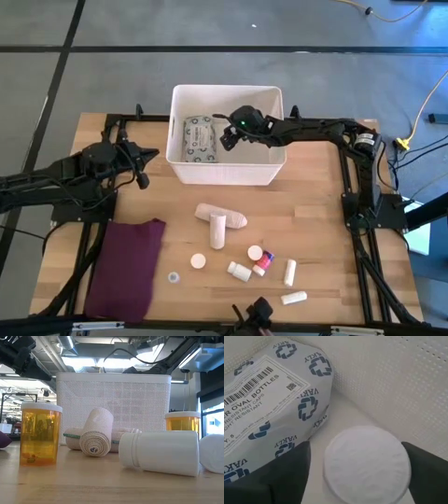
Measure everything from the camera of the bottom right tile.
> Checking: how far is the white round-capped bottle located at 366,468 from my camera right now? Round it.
4 inches.
